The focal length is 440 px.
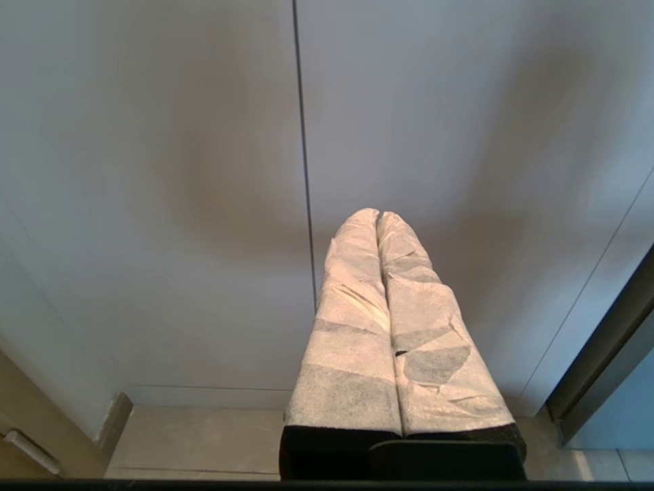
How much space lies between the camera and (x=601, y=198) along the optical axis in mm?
610

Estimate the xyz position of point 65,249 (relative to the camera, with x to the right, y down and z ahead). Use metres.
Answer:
(-0.414, 0.007, 0.708)

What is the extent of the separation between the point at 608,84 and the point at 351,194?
0.33 meters

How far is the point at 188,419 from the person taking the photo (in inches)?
43.18

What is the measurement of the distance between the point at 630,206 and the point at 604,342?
1.130 ft

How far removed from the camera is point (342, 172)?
59.7 cm

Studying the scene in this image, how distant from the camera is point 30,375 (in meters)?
0.75

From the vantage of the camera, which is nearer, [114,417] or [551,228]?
[551,228]

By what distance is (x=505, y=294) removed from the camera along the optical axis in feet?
2.50

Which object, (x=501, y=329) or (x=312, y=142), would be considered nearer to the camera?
(x=312, y=142)

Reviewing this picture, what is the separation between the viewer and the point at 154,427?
1.09 m

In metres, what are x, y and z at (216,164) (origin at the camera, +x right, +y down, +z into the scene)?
(-0.146, -0.107, 0.590)

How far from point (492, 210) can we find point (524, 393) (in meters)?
0.59

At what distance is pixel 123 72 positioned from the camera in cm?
50.6

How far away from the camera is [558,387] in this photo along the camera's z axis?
1.02 meters

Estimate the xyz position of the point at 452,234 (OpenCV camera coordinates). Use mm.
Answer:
(189, -17, 668)

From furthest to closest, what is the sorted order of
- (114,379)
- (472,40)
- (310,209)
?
(114,379) → (310,209) → (472,40)

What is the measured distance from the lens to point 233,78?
20.02 inches

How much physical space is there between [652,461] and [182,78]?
1253 millimetres

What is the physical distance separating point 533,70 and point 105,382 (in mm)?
1026

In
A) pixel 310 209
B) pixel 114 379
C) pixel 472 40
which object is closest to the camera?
pixel 472 40

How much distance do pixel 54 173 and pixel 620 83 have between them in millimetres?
716

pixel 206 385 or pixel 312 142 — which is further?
pixel 206 385
